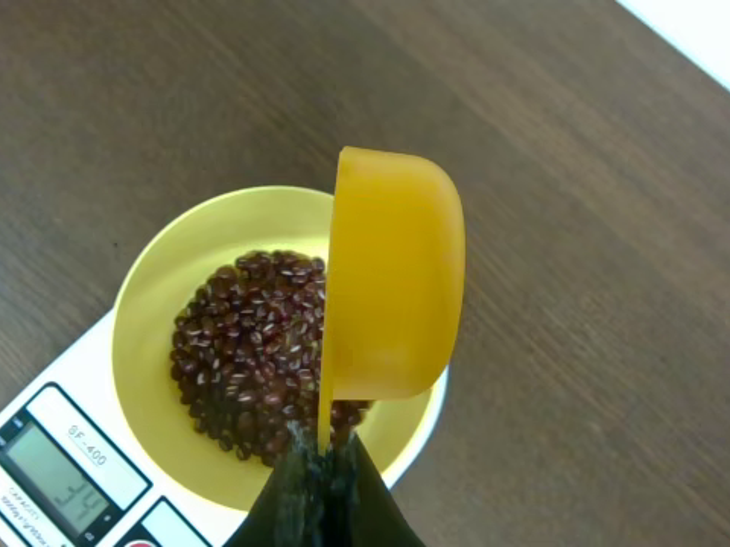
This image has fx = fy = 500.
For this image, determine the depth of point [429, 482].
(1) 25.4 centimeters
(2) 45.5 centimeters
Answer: (1) 25.4 centimeters
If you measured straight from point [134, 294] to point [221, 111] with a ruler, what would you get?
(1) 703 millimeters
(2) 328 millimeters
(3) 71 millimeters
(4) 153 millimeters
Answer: (4) 153 millimeters
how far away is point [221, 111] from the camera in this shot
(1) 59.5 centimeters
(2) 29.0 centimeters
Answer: (2) 29.0 centimeters
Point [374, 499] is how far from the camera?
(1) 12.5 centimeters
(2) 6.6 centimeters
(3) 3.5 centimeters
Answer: (2) 6.6 centimeters
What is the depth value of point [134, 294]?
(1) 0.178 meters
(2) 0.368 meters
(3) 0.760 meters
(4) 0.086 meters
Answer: (1) 0.178 meters
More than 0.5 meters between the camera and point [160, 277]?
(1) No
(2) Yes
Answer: (1) No
